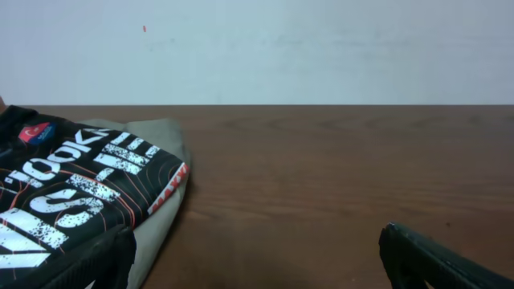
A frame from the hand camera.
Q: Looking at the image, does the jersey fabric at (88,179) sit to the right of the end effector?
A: no
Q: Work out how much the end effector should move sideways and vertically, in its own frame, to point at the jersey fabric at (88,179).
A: It's 16.5 cm to the left and 6.9 cm down.
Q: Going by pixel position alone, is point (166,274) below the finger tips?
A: Yes.
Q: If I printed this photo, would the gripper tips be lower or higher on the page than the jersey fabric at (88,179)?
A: In the photo, the gripper tips appear lower than the jersey fabric at (88,179).
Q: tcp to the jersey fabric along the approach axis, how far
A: 14.0 cm in the pointing direction.
